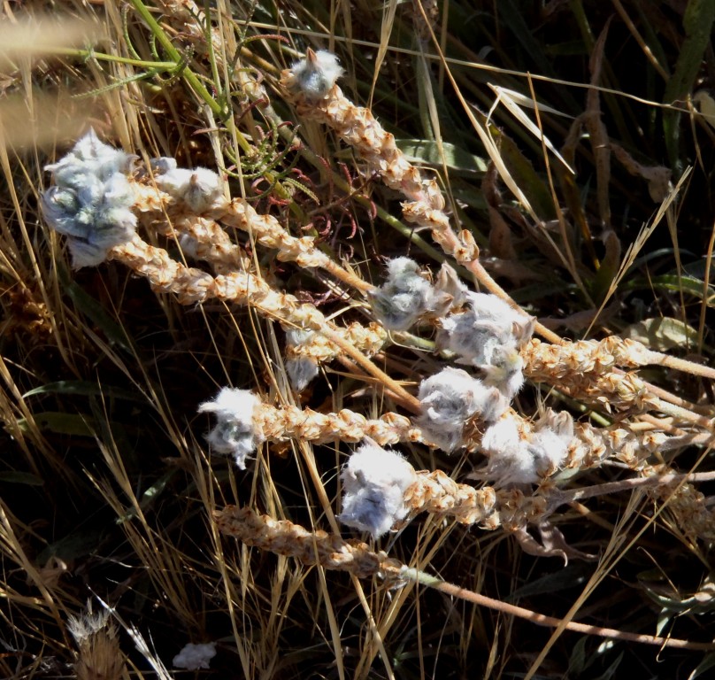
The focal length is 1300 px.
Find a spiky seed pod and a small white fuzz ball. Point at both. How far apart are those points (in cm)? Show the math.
Spiky seed pod: at (382, 162), depth: about 29.1 cm
Small white fuzz ball: at (90, 199), depth: about 27.0 cm
Offset in the image plane: about 6.2 cm
Depth offset = 29.1 - 27.0 = 2.1 cm
Total distance = sqrt(offset in the image plane^2 + depth offset^2) = sqrt(6.2^2 + 2.1^2) = 6.5 cm
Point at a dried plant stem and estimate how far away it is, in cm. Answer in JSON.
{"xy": [247, 296], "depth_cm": 29.2}
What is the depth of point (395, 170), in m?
0.29
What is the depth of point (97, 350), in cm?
40.5
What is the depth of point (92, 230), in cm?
27.1
